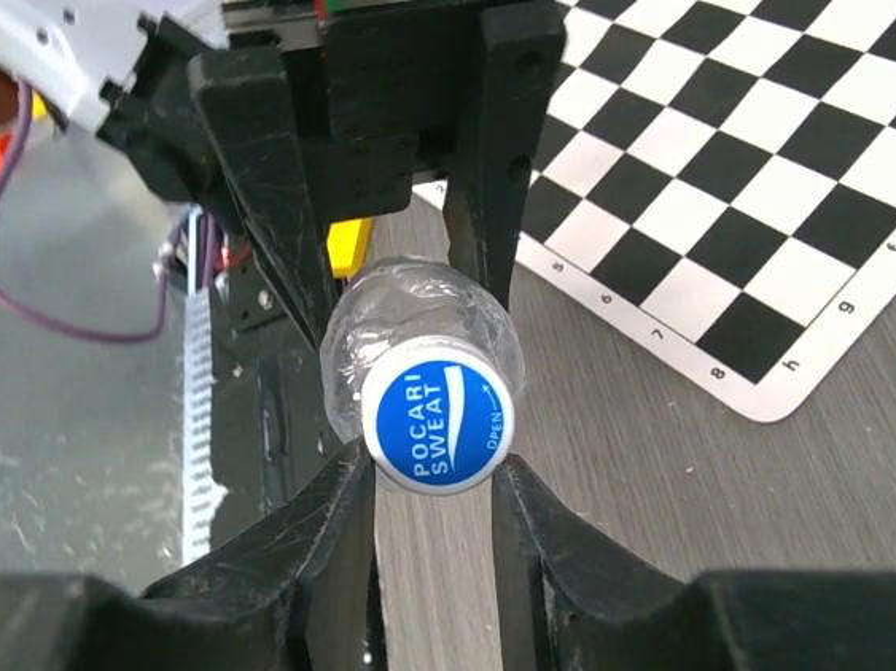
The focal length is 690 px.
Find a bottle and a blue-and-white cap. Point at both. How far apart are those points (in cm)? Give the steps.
Bottle: pixel (420, 350), depth ~ 13.0 cm
Blue-and-white cap: pixel (440, 414), depth ~ 13.2 cm
Offset across the image ~ 1.3 cm
Depth offset = 13.2 - 13.0 = 0.2 cm
Straight-line distance = sqrt(offset across the image**2 + depth offset**2) = sqrt(1.3**2 + 0.2**2) = 1.3 cm
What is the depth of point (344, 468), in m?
0.13
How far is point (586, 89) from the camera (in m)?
0.44
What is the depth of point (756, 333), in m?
0.34
